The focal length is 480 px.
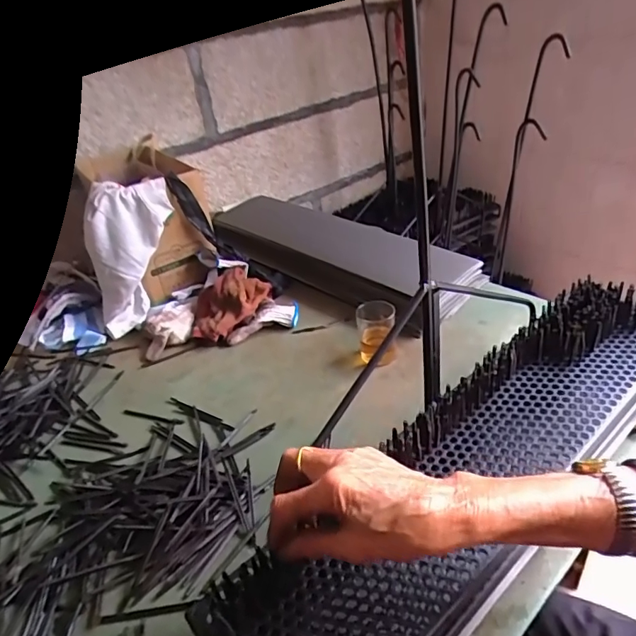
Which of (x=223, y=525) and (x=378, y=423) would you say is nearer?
(x=223, y=525)

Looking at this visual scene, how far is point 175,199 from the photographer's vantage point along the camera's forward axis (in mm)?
883

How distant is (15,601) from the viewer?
1.601 ft

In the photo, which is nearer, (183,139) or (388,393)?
(388,393)

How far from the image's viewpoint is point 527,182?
1.213 metres

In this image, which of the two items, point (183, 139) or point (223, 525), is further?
point (183, 139)

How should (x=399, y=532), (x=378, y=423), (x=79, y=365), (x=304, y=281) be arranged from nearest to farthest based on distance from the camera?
(x=399, y=532) → (x=378, y=423) → (x=79, y=365) → (x=304, y=281)

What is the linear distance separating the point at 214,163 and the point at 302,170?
0.292 metres

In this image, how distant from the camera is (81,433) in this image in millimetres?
694

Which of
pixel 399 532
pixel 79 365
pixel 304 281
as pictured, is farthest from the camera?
pixel 304 281

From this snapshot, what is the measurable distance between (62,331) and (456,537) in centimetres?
83.6

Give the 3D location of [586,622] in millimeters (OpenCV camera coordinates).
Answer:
(258, 293, 465)

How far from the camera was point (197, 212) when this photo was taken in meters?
0.908

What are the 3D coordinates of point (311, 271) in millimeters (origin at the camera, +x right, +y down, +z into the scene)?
(-12, -90, 934)

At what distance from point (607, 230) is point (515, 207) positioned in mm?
551

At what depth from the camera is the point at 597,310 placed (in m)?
0.535

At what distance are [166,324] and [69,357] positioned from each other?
18.0cm

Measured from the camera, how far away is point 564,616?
476mm

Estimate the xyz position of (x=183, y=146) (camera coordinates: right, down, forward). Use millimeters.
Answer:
(-343, -439, 1235)

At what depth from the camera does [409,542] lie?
0.305 m

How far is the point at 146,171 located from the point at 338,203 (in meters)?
0.787

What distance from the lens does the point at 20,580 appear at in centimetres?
49.7

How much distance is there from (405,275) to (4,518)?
76.0 centimetres
